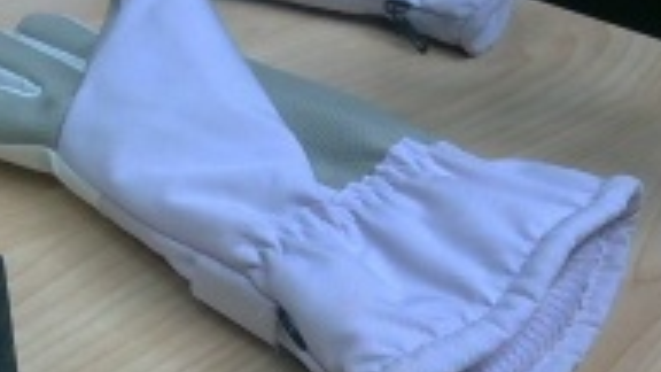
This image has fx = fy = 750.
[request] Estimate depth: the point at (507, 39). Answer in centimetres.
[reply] 41.1
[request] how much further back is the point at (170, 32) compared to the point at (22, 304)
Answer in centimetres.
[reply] 3.4
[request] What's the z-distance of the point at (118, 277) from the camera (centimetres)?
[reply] 20.3
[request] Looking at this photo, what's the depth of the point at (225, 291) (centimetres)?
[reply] 18.0
